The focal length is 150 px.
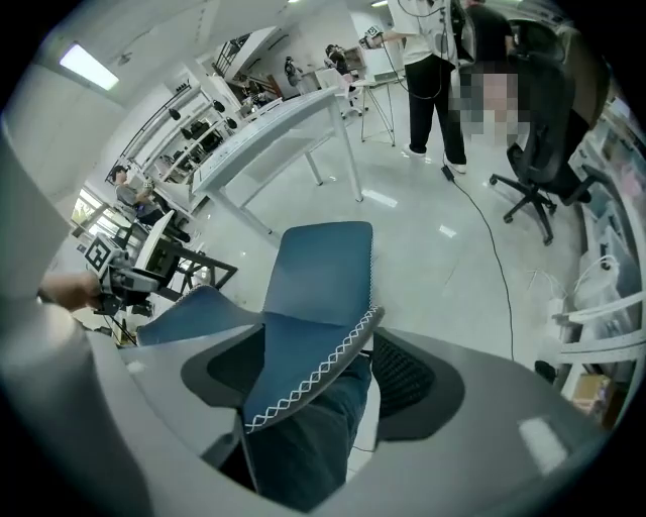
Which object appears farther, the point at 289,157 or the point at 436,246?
the point at 436,246

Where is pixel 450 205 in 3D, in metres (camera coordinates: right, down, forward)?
(0.888, -0.348, 0.840)

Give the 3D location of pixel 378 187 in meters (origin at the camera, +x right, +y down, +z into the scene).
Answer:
(0.456, -0.553, 1.130)

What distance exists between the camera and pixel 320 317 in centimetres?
43.3

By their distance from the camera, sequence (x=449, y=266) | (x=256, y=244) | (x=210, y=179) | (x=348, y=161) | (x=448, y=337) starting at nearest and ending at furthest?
(x=210, y=179), (x=448, y=337), (x=449, y=266), (x=348, y=161), (x=256, y=244)

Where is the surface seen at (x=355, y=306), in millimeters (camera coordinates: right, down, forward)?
(97, 142, 414)

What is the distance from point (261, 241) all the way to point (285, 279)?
946 mm

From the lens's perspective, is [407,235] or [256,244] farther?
[256,244]

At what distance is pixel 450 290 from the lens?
0.664 m

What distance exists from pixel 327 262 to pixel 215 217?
2345 millimetres

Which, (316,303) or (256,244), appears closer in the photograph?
(316,303)

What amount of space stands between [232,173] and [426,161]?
4.868 ft

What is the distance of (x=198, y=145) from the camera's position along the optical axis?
2.394 meters

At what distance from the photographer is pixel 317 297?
46.8 cm

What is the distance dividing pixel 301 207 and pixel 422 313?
4.007 feet

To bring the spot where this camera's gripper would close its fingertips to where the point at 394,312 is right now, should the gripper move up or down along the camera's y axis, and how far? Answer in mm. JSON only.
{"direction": "down", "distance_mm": 245}

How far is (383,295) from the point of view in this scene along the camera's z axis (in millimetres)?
798

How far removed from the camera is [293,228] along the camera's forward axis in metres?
0.654

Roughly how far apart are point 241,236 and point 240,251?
0.658 ft

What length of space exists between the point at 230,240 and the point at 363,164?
162.8 cm

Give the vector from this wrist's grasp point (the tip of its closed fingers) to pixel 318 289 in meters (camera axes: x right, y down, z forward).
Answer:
(-0.002, 0.052, 0.372)

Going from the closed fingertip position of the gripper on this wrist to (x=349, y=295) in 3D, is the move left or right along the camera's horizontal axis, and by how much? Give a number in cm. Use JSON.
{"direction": "right", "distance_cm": 9.0}

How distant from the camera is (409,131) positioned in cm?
133.2

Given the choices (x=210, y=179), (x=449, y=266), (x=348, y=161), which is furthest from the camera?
(x=348, y=161)

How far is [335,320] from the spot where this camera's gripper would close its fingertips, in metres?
0.336

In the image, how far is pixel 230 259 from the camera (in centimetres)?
144.9

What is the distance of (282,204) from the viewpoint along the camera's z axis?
1483 mm
